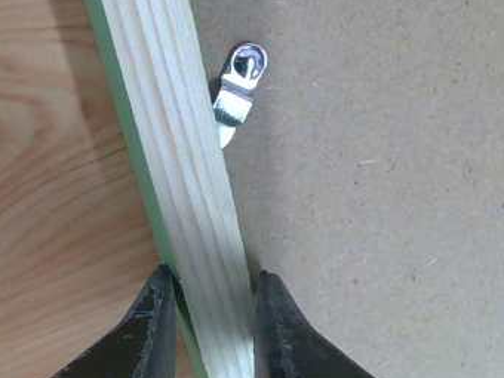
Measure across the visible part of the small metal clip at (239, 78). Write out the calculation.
Physical size ≈ 2.0 cm
Edge pixels: (219, 135), (253, 43)
Size in pixels = √((253 − 219)² + (135 − 43)²) = 98 px
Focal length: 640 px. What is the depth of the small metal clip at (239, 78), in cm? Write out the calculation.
Distance = focal length × physical size / size in pixels = 640 × 2.0 / 98 = 13.1 cm
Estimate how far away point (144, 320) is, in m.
0.110
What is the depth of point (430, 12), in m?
0.145
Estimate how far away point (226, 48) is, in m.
0.132
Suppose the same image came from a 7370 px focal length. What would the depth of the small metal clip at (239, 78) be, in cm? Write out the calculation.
Distance = focal length × physical size / size in pixels = 7370 × 2.0 / 98 = 150.4 cm
